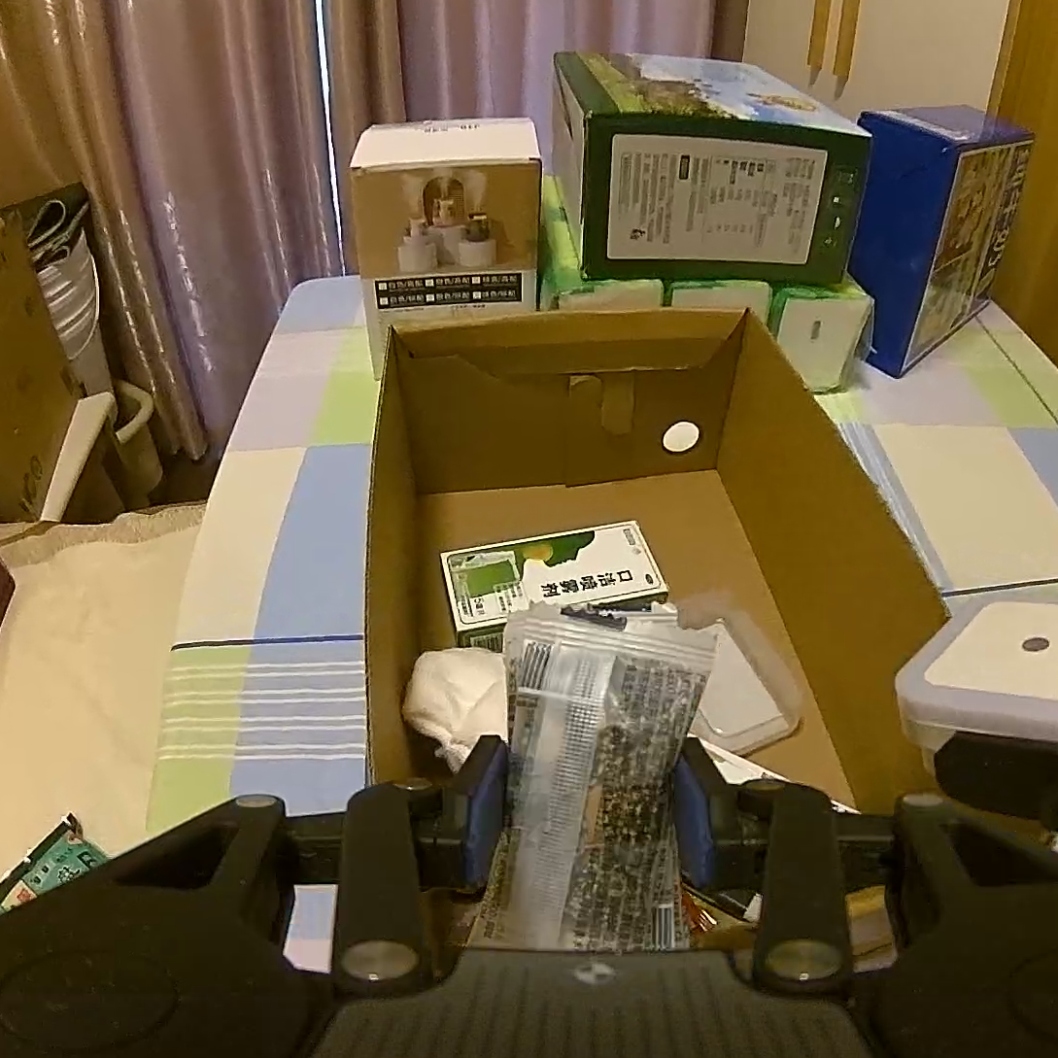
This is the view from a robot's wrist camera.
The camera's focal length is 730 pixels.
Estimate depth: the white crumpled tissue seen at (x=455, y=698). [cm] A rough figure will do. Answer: Approximately 31 centimeters.
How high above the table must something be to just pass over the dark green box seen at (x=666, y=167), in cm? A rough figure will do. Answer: Approximately 23 centimeters.
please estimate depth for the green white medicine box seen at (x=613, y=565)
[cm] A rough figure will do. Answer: Approximately 40 centimeters.
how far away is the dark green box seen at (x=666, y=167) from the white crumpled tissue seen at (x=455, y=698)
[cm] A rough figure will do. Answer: Approximately 36 centimeters.
